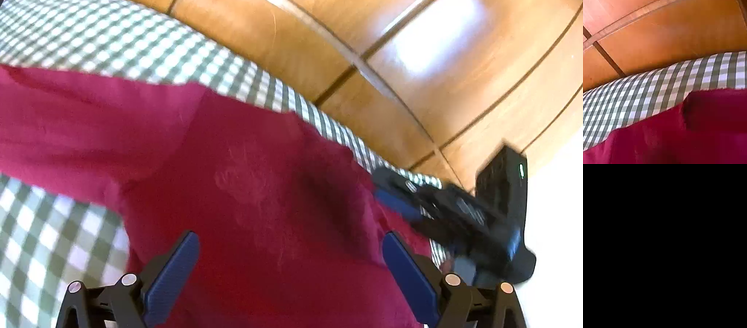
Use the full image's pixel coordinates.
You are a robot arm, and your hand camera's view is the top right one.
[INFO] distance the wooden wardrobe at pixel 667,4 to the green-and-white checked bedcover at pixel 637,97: 21 centimetres.
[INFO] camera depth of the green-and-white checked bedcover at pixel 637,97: 40 centimetres.
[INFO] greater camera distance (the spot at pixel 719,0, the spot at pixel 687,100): The spot at pixel 719,0.
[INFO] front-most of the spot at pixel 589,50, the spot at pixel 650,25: The spot at pixel 650,25.
